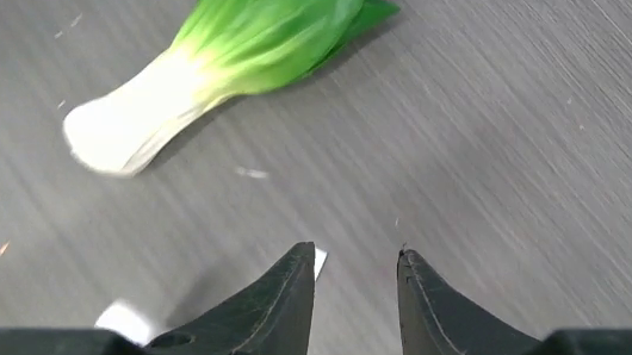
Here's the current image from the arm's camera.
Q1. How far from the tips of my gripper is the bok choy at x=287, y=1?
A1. 8.1 inches.

